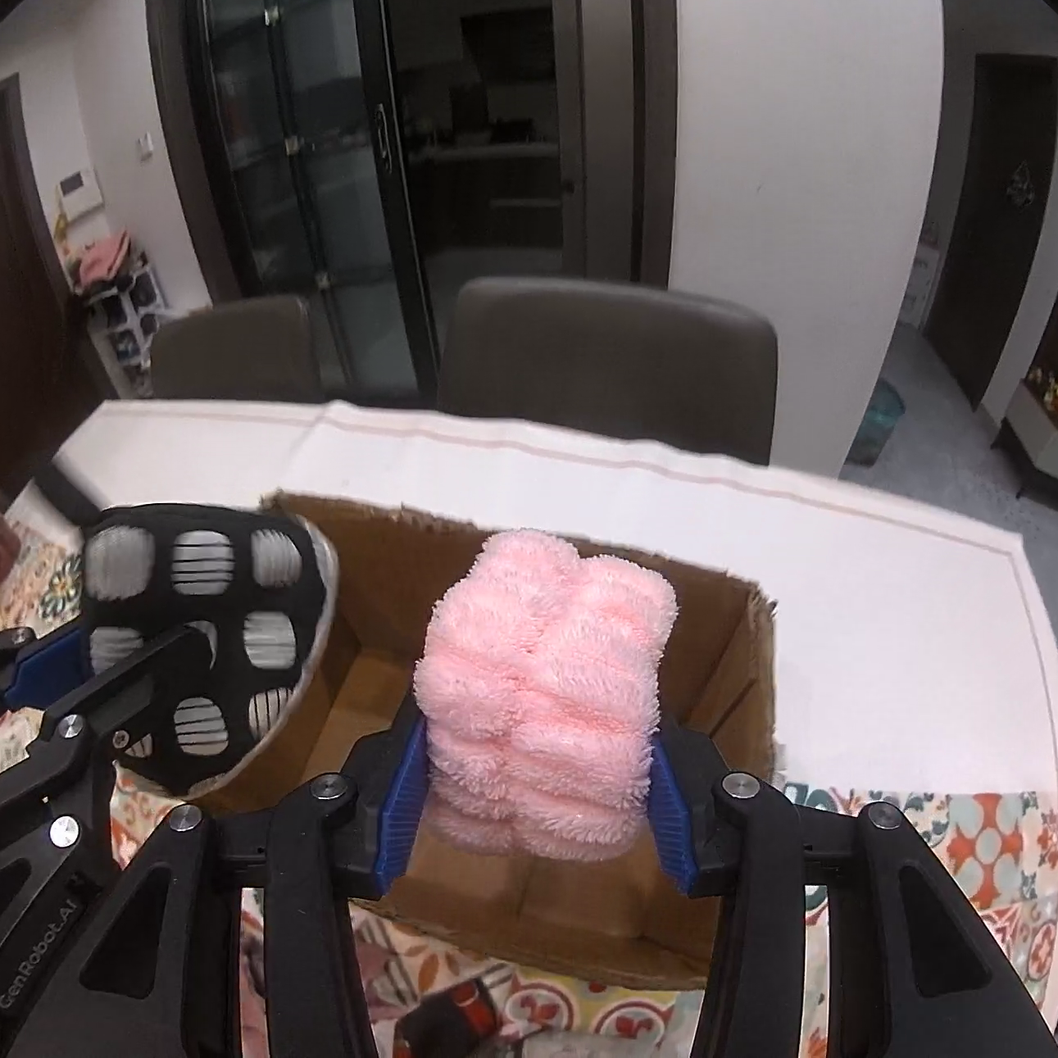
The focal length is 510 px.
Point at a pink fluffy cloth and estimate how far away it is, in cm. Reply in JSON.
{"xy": [535, 674], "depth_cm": 9.8}
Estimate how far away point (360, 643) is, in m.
0.324
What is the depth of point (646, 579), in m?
0.123
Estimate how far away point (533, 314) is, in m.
0.498
